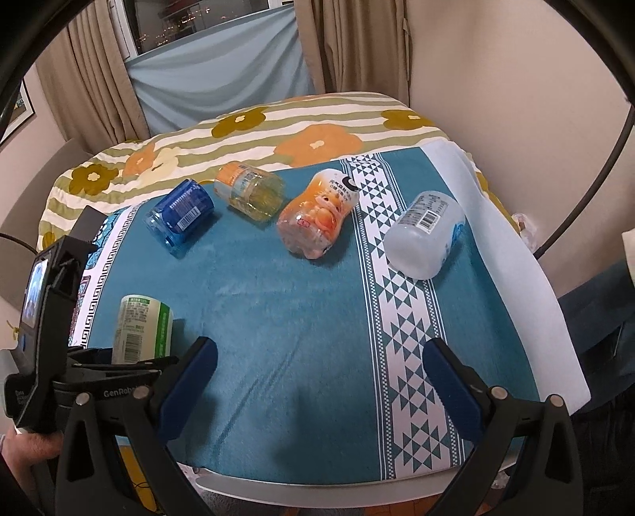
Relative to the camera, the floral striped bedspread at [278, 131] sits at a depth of 31 inches.
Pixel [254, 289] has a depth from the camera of 10 inches.
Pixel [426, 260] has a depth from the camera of 8 inches.
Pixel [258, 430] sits 7 inches from the camera.
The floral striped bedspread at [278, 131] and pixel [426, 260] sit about 33 inches from each other.
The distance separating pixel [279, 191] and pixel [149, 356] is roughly 9 inches.
